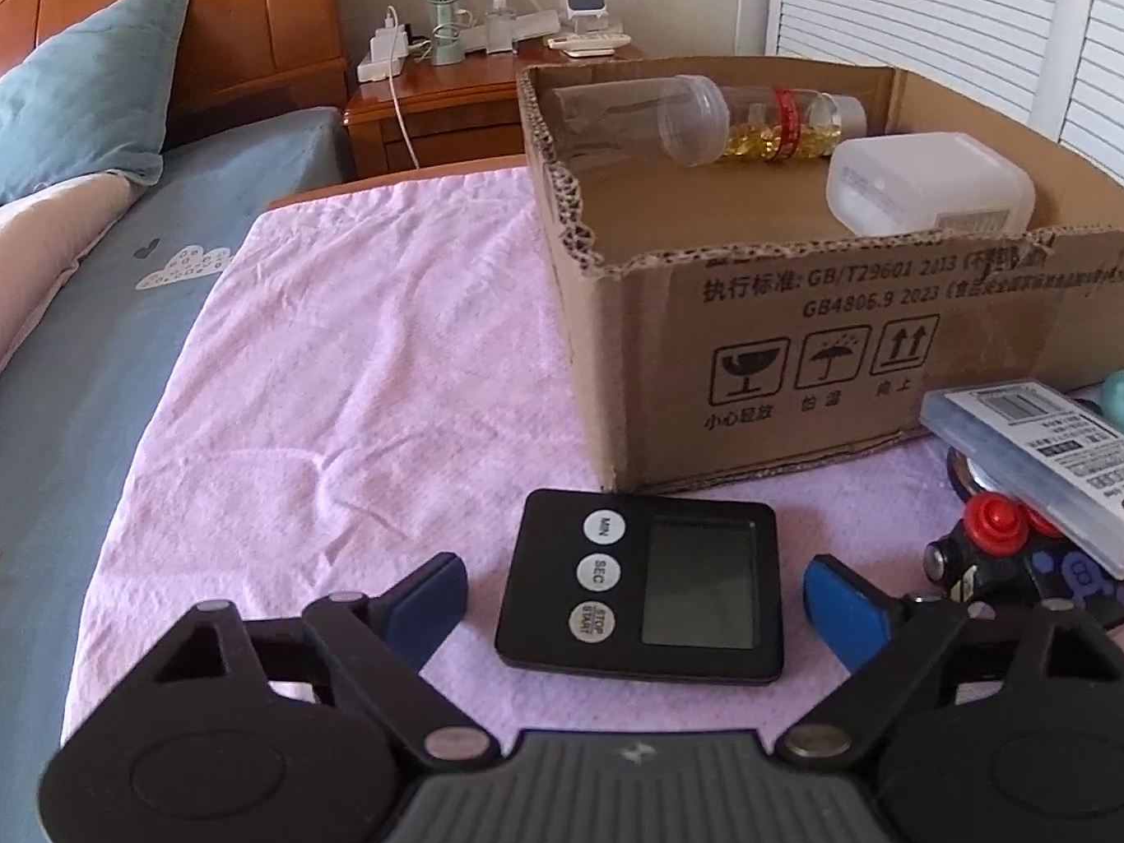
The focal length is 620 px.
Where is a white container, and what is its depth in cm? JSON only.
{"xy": [931, 189], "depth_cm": 21.7}
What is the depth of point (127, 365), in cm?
35.1
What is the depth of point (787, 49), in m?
1.062
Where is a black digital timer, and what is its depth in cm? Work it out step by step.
Pixel: (645, 588)
Endpoints: (507, 578), (780, 597)
Span in pixels = sqrt((780 - 507)^2 + (597 - 578)^2) = 274 px
Physical span: about 6.9 cm
Depth = focal length * physical span / span in pixels = 620 * 6.9 / 274 = 15.6 cm
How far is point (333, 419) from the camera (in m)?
0.198
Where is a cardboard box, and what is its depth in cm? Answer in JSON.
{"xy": [875, 326], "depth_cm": 15.0}
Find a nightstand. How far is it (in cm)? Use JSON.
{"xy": [487, 88], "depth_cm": 73.6}
